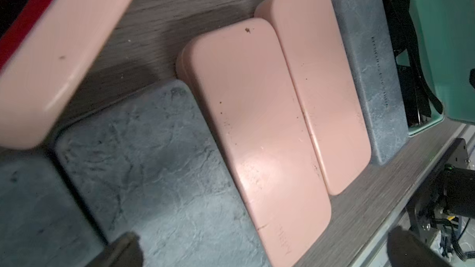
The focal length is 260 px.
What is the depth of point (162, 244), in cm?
13.1
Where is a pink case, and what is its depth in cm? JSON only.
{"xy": [232, 66], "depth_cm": 16.2}
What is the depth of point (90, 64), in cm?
7.7
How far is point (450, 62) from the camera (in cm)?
28.2
